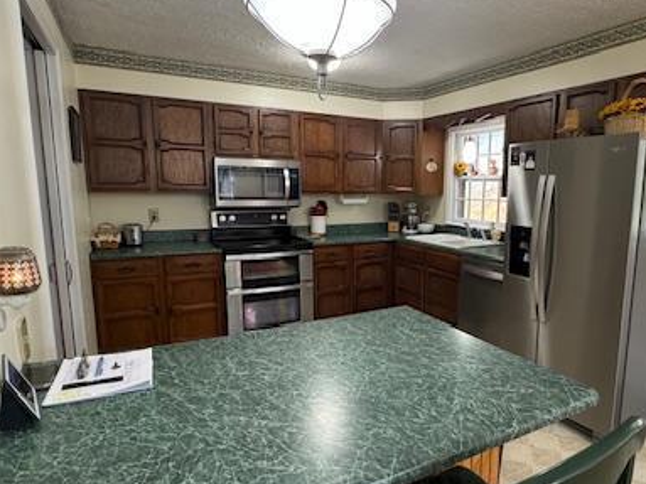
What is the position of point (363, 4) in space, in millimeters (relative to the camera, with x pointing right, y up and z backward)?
(109, 578, -1102)

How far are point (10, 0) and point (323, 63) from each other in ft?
3.77

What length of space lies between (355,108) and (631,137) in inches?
109

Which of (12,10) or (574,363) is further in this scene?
(574,363)

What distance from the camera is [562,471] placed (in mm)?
625

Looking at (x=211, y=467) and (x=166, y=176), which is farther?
(x=166, y=176)

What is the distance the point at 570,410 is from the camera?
1037 mm

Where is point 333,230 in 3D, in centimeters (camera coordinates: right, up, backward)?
(15, 12, -465)

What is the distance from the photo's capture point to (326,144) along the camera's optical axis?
4.27 meters

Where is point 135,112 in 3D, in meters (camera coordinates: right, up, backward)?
(-1.39, 0.99, -3.72)

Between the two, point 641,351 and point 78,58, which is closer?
point 641,351

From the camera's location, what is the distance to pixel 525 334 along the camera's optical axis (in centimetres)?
268

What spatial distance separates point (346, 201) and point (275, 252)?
1.14 meters

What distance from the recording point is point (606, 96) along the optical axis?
2.56m

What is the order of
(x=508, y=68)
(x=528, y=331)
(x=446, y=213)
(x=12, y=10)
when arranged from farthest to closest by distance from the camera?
(x=446, y=213) → (x=508, y=68) → (x=528, y=331) → (x=12, y=10)

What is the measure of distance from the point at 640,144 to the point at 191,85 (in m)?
3.28

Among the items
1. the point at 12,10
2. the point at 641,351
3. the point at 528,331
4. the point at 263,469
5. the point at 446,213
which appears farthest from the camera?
the point at 446,213

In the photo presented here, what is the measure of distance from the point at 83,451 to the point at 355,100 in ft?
13.0

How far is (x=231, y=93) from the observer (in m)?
3.98

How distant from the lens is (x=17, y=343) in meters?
1.44

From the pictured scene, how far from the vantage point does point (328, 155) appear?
429cm

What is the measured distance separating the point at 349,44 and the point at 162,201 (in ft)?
10.4

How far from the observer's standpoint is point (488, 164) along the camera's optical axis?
12.8 feet
